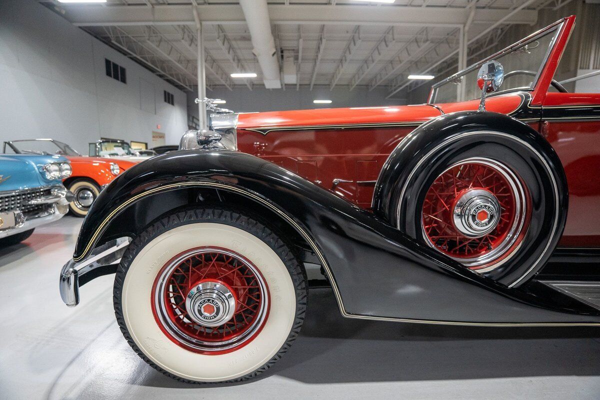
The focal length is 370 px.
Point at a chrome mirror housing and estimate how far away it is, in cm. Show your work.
Location: (489, 80)
Edges: (479, 110), (495, 61)
Size in the image = √((495 - 479)² + (110 - 61)²) = 52 px
Physical size ≈ 20.2 cm
Distance = focal length × physical size / size in the image = 370 × 20.2 / 52 = 143.7 cm
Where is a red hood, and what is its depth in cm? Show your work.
Location: (372, 114)
Edges: (237, 124), (521, 102)
Size in the image = √((521 - 237)² + (124 - 102)²) = 285 px
Physical size ≈ 135.1 cm
Distance = focal length × physical size / size in the image = 370 × 135.1 / 285 = 175.4 cm
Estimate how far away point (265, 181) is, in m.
1.179
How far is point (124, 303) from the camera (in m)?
1.212
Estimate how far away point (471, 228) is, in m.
1.418
